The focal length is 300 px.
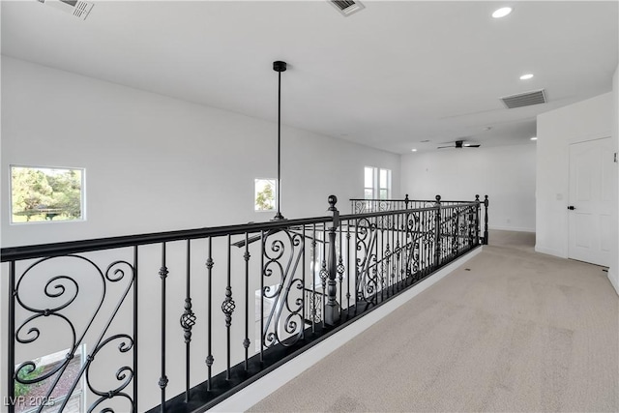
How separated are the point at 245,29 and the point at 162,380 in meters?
2.88

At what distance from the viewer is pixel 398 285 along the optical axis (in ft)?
10.3

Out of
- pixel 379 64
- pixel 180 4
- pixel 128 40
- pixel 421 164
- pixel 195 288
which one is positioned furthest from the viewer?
pixel 421 164

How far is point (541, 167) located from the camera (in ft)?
18.3

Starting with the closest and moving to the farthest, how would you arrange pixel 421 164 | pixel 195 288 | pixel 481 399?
1. pixel 481 399
2. pixel 195 288
3. pixel 421 164

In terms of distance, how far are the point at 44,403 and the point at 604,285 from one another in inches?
207

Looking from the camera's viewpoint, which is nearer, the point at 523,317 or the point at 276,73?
the point at 523,317

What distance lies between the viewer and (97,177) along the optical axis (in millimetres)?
3982

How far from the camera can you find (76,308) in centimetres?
379

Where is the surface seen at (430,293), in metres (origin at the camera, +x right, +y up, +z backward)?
(1.37, -0.98, -3.34)

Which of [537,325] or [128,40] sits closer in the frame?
[537,325]

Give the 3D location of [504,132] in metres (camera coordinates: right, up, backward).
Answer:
(4.78, 1.80, -7.25)

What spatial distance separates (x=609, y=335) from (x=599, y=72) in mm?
3313

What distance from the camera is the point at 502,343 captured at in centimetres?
224

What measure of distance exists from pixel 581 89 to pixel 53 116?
23.5 ft

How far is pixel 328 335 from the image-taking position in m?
2.14

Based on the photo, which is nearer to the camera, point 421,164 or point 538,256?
point 538,256

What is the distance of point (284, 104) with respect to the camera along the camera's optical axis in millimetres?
5156

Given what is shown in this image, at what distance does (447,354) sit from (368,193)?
787cm

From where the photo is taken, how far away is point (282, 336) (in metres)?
7.11

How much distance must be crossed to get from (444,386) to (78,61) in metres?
4.79

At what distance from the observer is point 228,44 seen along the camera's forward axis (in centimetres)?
306

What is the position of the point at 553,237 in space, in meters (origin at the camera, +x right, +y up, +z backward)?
(4.46, -0.57, -5.39)
